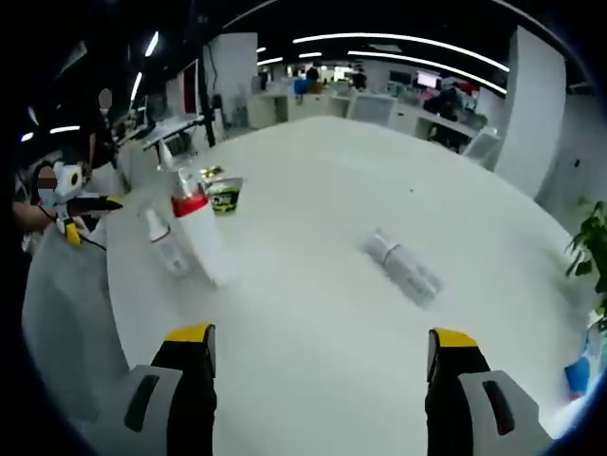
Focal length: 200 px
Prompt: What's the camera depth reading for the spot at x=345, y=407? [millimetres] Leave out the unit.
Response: 139

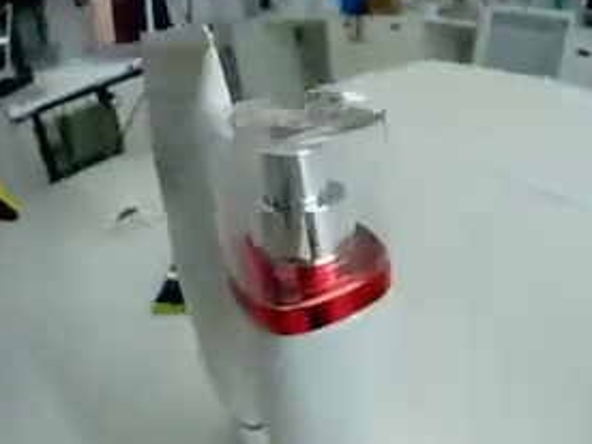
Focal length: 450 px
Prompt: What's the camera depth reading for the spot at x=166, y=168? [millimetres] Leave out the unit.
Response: 142

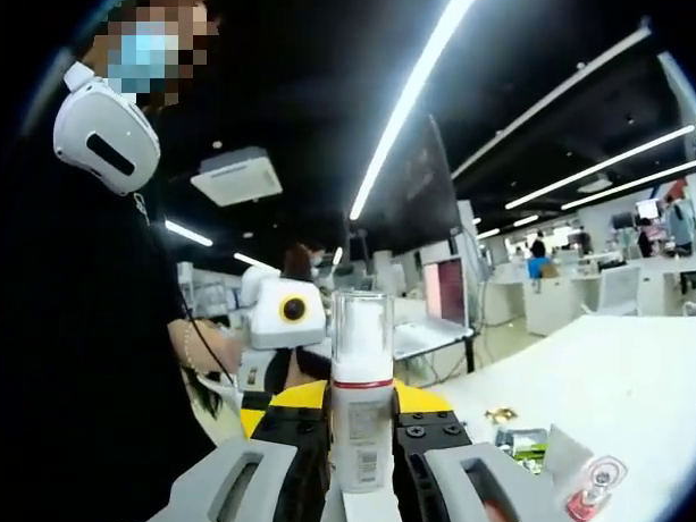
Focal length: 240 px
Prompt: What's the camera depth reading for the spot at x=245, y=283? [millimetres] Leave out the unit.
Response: 239

